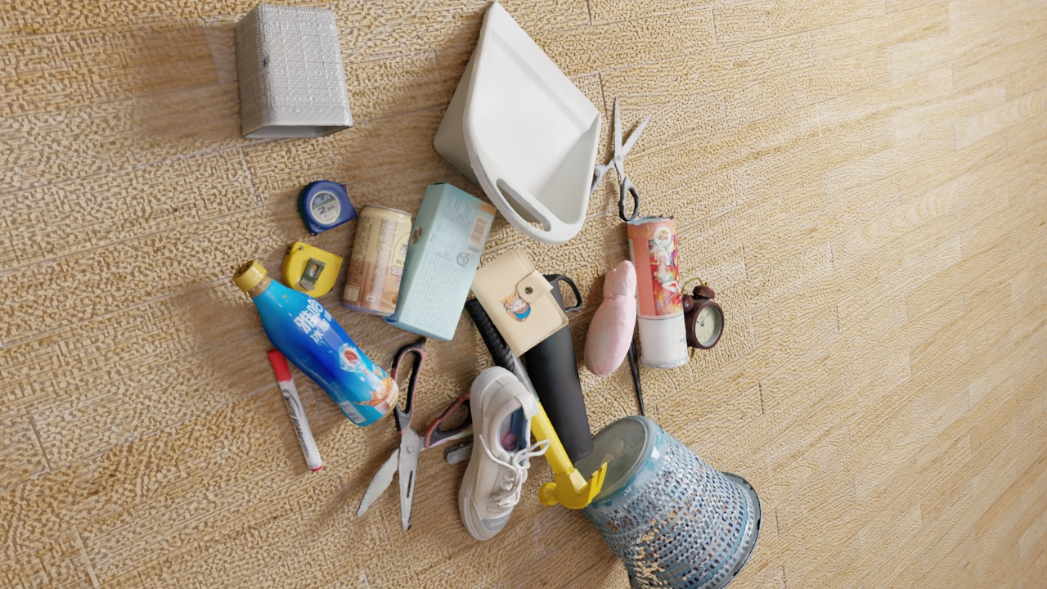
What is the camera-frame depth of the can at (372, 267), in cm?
82.9
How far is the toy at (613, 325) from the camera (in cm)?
101.7
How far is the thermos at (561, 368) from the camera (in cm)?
98.7
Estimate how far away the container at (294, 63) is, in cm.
74.1
